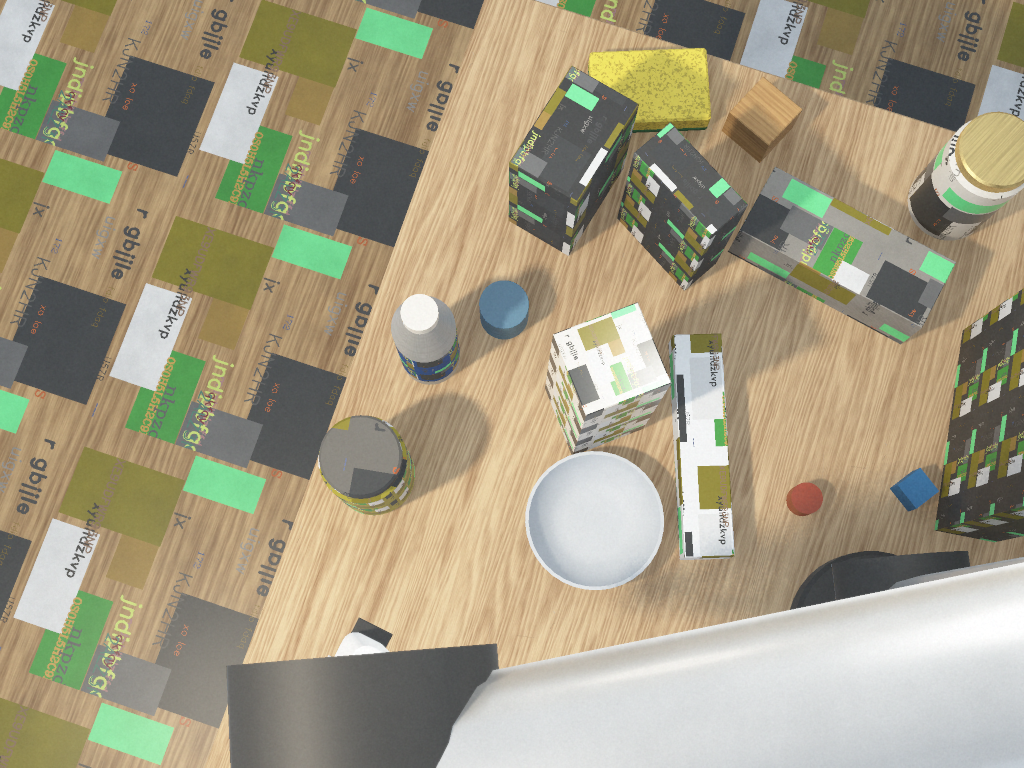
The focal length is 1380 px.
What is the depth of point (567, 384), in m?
1.067
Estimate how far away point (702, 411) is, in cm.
121.3
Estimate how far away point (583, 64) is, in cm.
131.4
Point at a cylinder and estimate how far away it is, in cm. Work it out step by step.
Location: (504, 309)
Edges: (504, 280), (504, 339)
Apparent size = 339 - 280 = 59 px
Actual size ≈ 5.3 cm
Distance = focal length × actual size / apparent size = 1380 × 5.3 / 59 = 124.0 cm
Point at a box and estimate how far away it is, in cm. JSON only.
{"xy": [605, 378], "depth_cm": 103.1}
